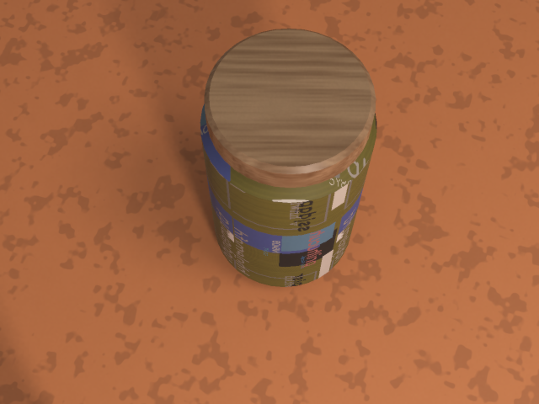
- From this vantage point, how far off is the jar seen at <286, 152>?
A: 60.0 cm B: 27.7 cm
- B
- How far does the surface at <244, 335> lie from the point of view of this shot?
A: 37.5 cm B: 60.7 cm
- A
- quick q: the surface at <513, 168> under 52 cm from the cam?
A: No B: Yes
- B
- Depth to the surface at <257, 138>, please.
A: 14.0 cm B: 55.9 cm C: 28.0 cm
- C
- At what distance from the camera does the surface at <519, 346> appear?
A: 37.4 cm B: 53.1 cm
- A
- Verify: the surface at <62, 22> has smaller depth from the camera than the surface at <271, 194>.
A: Yes B: No
- B
- I want to know how far the surface at <372, 86> is from the camera.
A: 78.2 cm B: 17.8 cm C: 47.7 cm D: 29.1 cm
- D
